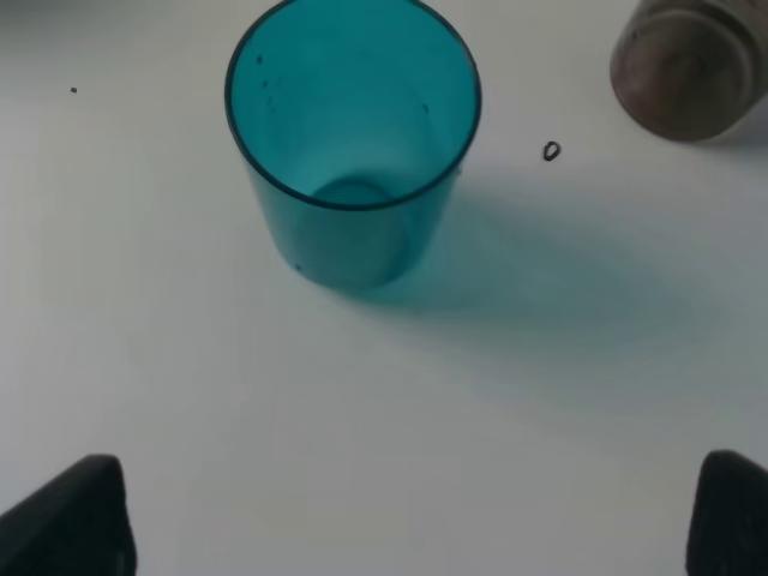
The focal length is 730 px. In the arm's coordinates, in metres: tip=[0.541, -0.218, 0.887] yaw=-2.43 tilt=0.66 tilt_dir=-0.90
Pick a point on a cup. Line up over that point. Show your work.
Cup: at (676, 90)
Going straight down, the gripper lands at: (363, 482)
Gap right in the image: about 0.127 m
Gap up in the image: about 0.155 m
Image right, in the arm's axes = (cos(yaw), sin(yaw)) = (cos(-2.43), sin(-2.43)) = (-0.757, -0.653)
Image up, in the arm's axes = (-sin(yaw), cos(yaw)) = (0.653, -0.757)
Move = gap right * image right + gap up * image up = 0.127 * (-0.757, -0.653) + 0.155 * (0.653, -0.757) = (0.005, -0.200) m
New position = tip + move = (0.541, -0.218) + (0.005, -0.200) = (0.546, -0.418) m
Distance to move = sqrt(0.005^2 + (-0.200)^2) = 0.200 m
Lined up already (within 0.02 m)? 0.200 >= 0.02, so no
